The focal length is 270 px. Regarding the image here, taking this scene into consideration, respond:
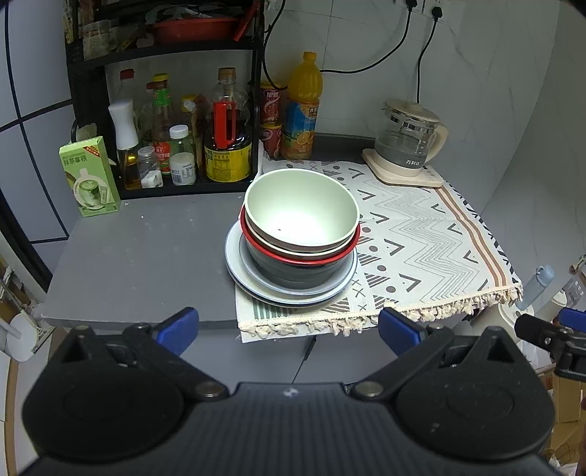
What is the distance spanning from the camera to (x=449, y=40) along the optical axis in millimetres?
523

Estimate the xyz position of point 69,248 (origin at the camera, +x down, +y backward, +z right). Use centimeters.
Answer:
(0.5, -41.4, -43.6)

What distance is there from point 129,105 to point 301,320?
19.57 inches

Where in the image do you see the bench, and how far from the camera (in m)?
(139,256), 0.429 m

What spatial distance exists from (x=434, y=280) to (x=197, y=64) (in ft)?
2.267

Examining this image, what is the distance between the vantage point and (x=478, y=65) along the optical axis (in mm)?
577

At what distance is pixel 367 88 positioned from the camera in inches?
25.24

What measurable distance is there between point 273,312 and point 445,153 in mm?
867

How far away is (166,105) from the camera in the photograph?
0.461m

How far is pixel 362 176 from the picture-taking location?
26.05 inches

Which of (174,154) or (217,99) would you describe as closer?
(217,99)

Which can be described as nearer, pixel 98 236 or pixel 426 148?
pixel 98 236

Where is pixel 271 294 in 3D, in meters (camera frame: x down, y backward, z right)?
(0.066, -0.366, -0.024)

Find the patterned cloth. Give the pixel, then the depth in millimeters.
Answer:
[421, 234], 539 millimeters

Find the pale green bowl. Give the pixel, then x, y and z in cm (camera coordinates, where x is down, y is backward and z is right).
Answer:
(300,216), at (-4.5, -42.5, 1.8)

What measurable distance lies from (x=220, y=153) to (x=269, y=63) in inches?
10.94

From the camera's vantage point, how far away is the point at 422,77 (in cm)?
62.0

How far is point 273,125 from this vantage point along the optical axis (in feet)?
2.033

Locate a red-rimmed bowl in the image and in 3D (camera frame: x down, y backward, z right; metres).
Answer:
(293,274), at (0.037, -0.343, 0.005)

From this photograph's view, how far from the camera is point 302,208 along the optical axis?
0.423 meters

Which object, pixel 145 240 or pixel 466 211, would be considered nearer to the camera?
pixel 145 240
